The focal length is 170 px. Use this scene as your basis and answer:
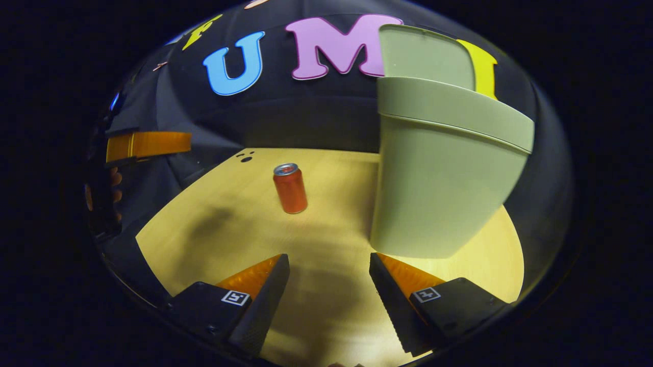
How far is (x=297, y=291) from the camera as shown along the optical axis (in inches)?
8.21

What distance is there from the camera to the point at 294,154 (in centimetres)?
63.7

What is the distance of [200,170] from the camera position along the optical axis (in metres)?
0.752

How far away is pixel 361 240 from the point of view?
28.6 centimetres

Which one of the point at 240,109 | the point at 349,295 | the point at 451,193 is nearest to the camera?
the point at 451,193

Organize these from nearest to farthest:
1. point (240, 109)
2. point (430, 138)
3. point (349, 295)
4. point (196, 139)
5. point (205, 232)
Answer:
point (430, 138)
point (349, 295)
point (205, 232)
point (240, 109)
point (196, 139)

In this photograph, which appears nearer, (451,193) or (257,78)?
(451,193)

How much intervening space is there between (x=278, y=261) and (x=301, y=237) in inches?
7.31

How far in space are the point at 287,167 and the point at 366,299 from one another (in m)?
0.307

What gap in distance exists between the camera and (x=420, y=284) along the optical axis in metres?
0.077

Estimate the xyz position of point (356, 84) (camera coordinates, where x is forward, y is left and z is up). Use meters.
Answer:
(0.365, -0.084, 0.329)

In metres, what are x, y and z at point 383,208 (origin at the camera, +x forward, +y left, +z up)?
(0.199, -0.073, -0.029)

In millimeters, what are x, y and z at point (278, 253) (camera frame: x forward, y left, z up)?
(277, 90, -138)

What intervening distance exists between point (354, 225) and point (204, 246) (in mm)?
353

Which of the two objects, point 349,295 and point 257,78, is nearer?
point 349,295

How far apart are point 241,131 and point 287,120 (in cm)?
27.0

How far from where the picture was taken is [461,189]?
4.93 inches

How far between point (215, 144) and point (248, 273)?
868 mm

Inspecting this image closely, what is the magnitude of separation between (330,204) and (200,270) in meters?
0.355

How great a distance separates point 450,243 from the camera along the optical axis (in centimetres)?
17.8

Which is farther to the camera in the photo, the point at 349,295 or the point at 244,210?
the point at 244,210

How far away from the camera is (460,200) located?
5.26 inches

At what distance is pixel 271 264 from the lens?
118 millimetres
